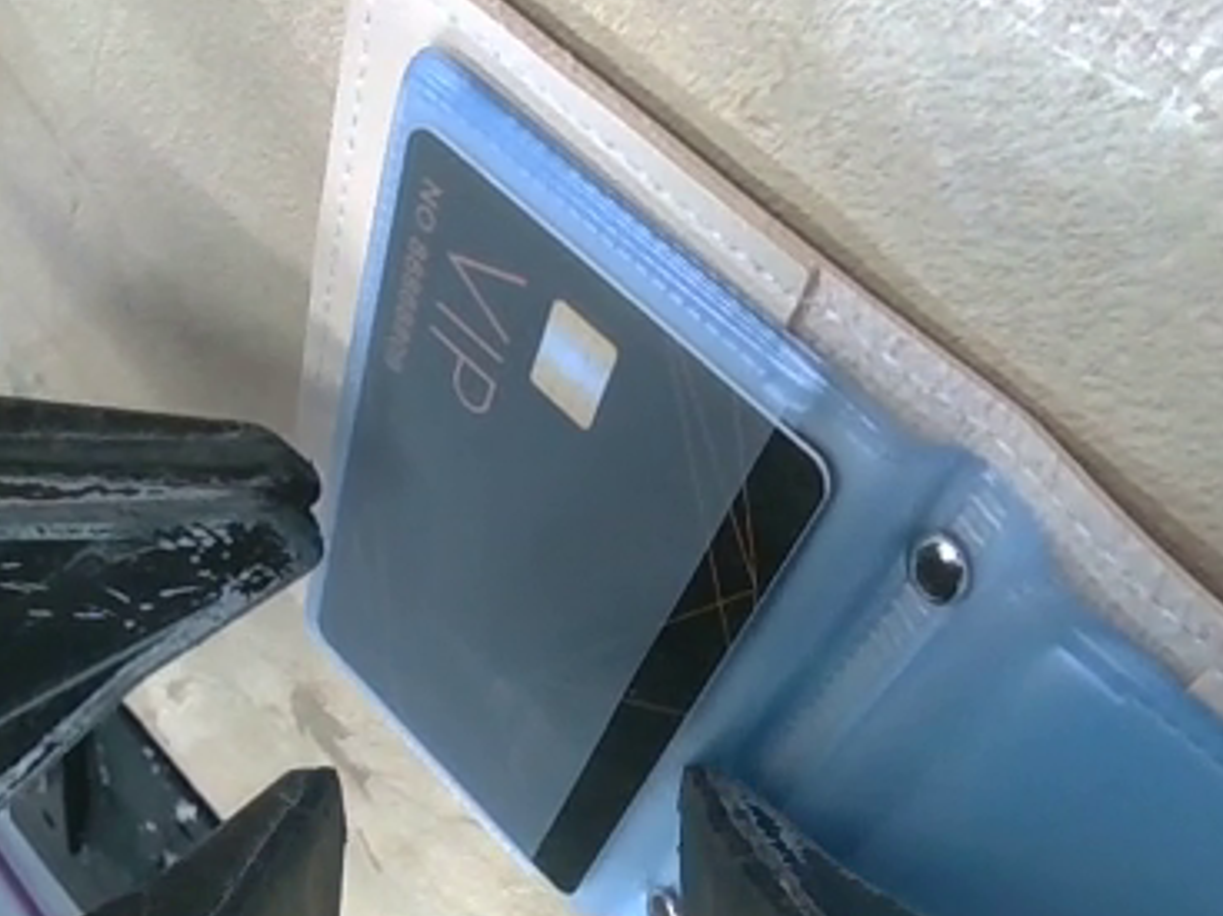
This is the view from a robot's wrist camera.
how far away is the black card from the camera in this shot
138 mm
